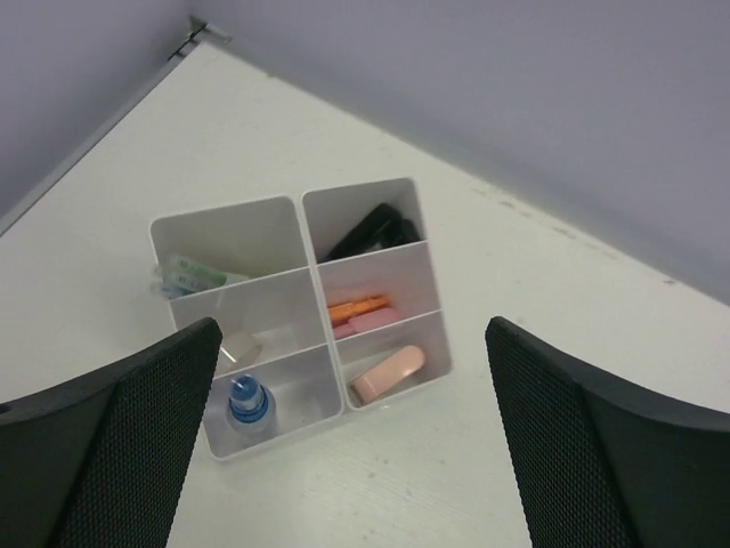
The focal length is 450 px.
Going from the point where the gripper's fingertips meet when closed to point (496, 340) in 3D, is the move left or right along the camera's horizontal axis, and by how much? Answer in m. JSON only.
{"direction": "right", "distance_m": 0.048}

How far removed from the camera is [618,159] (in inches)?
19.91

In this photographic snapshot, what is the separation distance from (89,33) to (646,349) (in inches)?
26.53

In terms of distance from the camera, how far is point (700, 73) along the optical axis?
40.7cm

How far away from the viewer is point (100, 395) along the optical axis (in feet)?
0.286

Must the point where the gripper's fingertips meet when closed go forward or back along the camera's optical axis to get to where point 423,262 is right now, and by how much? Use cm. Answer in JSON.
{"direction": "forward", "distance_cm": 20.6}

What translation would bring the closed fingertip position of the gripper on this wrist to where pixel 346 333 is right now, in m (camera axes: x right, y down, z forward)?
(-0.015, 0.025, 0.240)

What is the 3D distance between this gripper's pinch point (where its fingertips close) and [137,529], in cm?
7.4

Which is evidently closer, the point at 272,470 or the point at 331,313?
the point at 272,470

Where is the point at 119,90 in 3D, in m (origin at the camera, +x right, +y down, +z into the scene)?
(-0.285, -0.210, 0.496)

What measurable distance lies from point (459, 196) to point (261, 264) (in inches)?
10.93

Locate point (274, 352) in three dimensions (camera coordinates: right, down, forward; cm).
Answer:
(-8.4, 6.4, 38.1)

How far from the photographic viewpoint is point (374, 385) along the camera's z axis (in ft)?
1.156

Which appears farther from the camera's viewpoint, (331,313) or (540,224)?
(540,224)

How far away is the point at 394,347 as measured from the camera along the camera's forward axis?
37.2cm

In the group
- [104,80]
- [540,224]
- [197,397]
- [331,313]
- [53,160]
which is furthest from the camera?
[540,224]

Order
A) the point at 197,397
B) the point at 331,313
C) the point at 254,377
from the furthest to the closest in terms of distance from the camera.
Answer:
the point at 331,313 > the point at 254,377 > the point at 197,397

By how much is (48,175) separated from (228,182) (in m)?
0.165

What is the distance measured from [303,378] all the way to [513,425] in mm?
269

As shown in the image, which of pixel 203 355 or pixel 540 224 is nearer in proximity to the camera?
pixel 203 355

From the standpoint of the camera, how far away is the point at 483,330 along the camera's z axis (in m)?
0.458

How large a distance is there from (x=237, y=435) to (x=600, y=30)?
0.482 meters

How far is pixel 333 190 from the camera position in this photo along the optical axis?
320 millimetres

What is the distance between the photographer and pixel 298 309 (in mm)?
355

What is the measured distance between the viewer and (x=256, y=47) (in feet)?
1.847

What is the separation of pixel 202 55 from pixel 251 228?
1.102 feet

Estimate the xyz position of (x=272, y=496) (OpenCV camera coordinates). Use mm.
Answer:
(-78, 169, 343)
